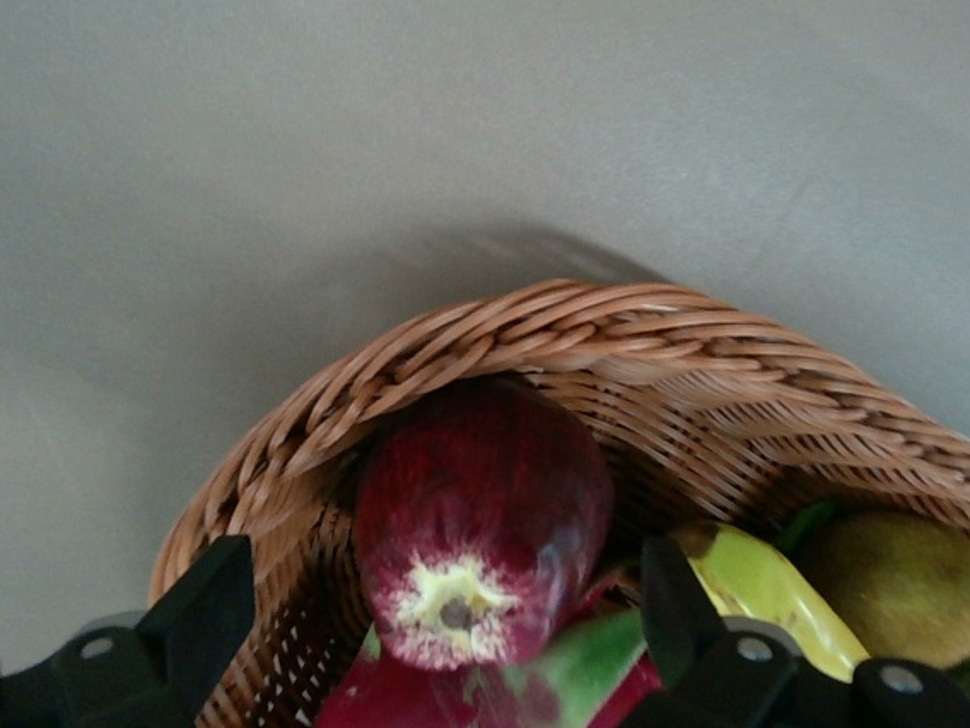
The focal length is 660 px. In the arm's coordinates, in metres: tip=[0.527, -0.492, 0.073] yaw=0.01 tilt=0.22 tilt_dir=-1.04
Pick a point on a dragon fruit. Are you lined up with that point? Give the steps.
Dragon fruit: at (508, 691)
Going straight down, the gripper lands at: (447, 575)
Gap right in the picture ≈ 0.015 m
Gap up in the picture ≈ -0.033 m
Picture right, in the arm's axes = (cos(yaw), sin(yaw)) = (cos(0.01), sin(0.01)) = (1.000, 0.010)
Picture up, in the arm's axes = (-sin(yaw), cos(yaw)) = (-0.010, 1.000)
Move = gap right × picture right + gap up × picture up = 0.015 × (1.000, 0.010) + (-0.033) × (-0.010, 1.000) = (0.015, -0.033) m
Target = tip + move = (0.527, -0.492) + (0.015, -0.033) = (0.542, -0.525) m
Distance to move = √(0.015² + (-0.033)²) = 0.036 m
Lined up (within 0.02 m)? 0.036 ≥ 0.02, so no
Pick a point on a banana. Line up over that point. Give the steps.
Banana: at (774, 593)
Going straight down, the gripper lands at: (447, 575)
Gap right in the picture ≈ 0.094 m
Gap up in the picture ≈ -0.023 m
Picture right, in the arm's axes = (cos(yaw), sin(yaw)) = (cos(0.01), sin(0.01)) = (1.000, 0.010)
Picture up, in the arm's axes = (-sin(yaw), cos(yaw)) = (-0.010, 1.000)
Move = gap right × picture right + gap up × picture up = 0.094 × (1.000, 0.010) + (-0.023) × (-0.010, 1.000) = (0.094, -0.022) m
Target = tip + move = (0.527, -0.492) + (0.094, -0.022) = (0.621, -0.514) m
Distance to move = √(0.094² + (-0.022)²) = 0.097 m
Lined up before the move (within 0.02 m)? 0.097 ≥ 0.02, so no
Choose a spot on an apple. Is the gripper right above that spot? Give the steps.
Apple: at (480, 522)
Going straight down, the gripper lands at: (447, 575)
Gap right in the picture ≈ 0.008 m
Gap up in the picture ≈ 0.020 m
Picture right, in the arm's axes = (cos(yaw), sin(yaw)) = (cos(0.01), sin(0.01)) = (1.000, 0.010)
Picture up, in the arm's axes = (-sin(yaw), cos(yaw)) = (-0.010, 1.000)
Move = gap right × picture right + gap up × picture up = 0.008 × (1.000, 0.010) + 0.020 × (-0.010, 1.000) = (0.008, 0.020) m
Target = tip + move = (0.527, -0.492) + (0.008, 0.020) = (0.535, -0.472) m
Distance to move = √(0.008² + 0.020²) = 0.022 m
Lined up (within 0.02 m)? 0.022 ≥ 0.02, so no
